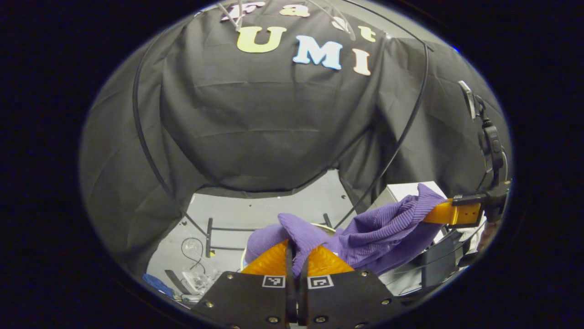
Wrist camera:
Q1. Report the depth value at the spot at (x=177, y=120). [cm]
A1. 69.2cm

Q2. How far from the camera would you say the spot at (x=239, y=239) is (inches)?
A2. 31.8in

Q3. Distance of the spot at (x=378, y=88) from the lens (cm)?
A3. 91.6cm

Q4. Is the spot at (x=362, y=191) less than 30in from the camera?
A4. no

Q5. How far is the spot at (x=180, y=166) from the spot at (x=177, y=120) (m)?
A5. 0.366m

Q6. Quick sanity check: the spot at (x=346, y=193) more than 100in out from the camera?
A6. no

